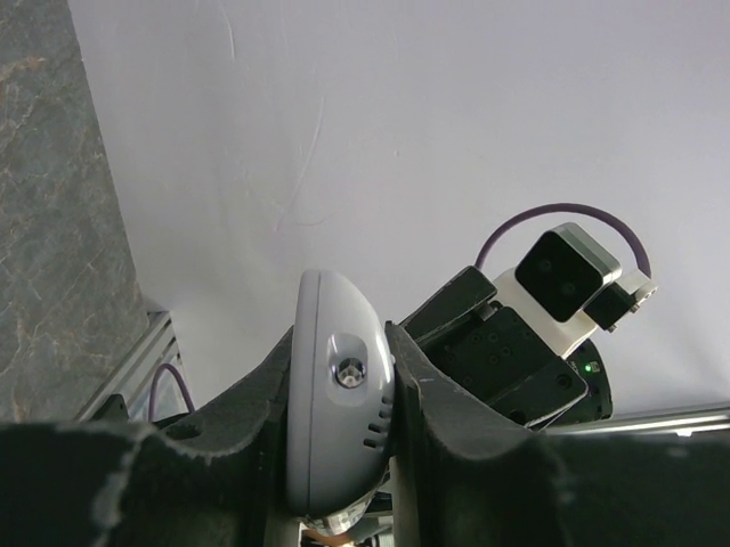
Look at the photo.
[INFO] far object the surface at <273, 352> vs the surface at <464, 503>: the surface at <273, 352>
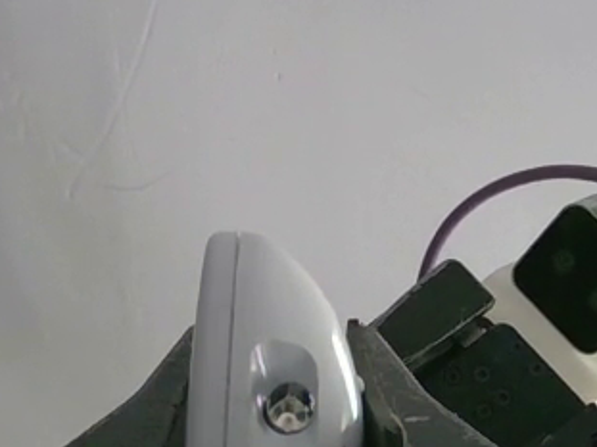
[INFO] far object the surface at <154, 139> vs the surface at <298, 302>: the surface at <154, 139>
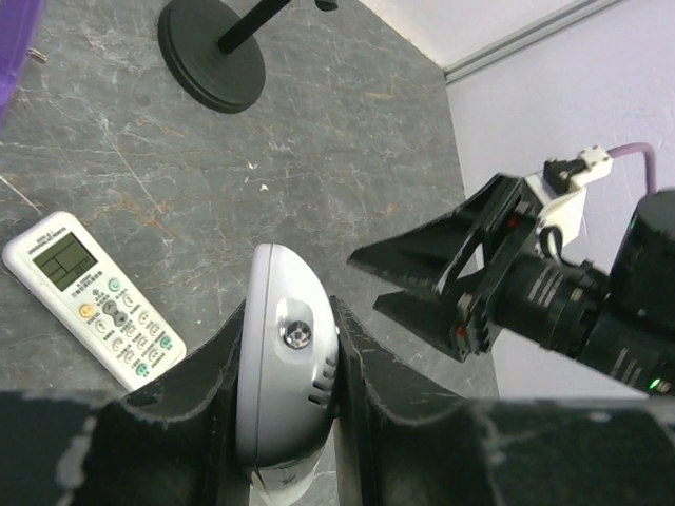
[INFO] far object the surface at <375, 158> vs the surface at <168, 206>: the surface at <375, 158>
